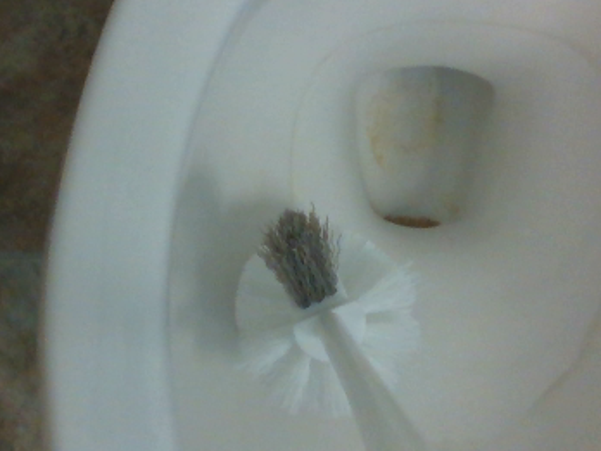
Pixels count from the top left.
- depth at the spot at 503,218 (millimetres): 578
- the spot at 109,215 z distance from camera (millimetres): 317
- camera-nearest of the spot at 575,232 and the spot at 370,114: spot at 575,232
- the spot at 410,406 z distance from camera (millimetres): 514
